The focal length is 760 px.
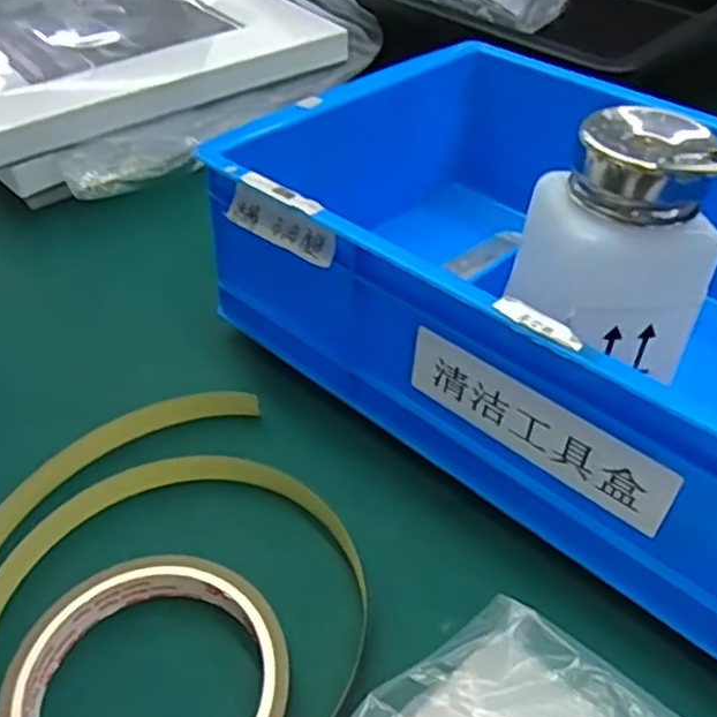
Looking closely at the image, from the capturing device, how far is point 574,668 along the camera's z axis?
8.55 inches

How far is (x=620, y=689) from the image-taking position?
0.706 ft

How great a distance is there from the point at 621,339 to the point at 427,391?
0.073 metres

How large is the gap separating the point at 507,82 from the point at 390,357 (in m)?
0.218

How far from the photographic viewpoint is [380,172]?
0.420 meters

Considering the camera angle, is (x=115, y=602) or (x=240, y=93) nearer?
(x=115, y=602)

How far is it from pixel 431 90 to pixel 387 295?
17.5 cm

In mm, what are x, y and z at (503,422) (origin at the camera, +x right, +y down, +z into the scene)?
(50, 22, 268)

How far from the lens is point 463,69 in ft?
1.345

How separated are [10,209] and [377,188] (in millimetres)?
226

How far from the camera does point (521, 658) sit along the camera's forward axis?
0.742 feet

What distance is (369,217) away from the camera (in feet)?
1.423

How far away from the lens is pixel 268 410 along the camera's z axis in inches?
13.58

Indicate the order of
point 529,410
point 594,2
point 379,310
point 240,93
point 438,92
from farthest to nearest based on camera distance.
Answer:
1. point 594,2
2. point 240,93
3. point 438,92
4. point 379,310
5. point 529,410

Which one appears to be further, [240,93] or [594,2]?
[594,2]

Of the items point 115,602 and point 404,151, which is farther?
point 404,151

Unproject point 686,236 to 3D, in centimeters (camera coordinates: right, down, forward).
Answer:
(9.8, -3.6, 23.4)

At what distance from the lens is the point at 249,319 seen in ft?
1.169

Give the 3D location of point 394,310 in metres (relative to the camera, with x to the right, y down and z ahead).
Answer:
(0.013, -0.017, 0.279)

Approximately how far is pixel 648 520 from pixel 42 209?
38.3 cm

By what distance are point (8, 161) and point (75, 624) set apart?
27.5 cm

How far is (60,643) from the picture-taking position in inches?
9.94

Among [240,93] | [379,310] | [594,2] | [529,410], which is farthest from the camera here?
[594,2]
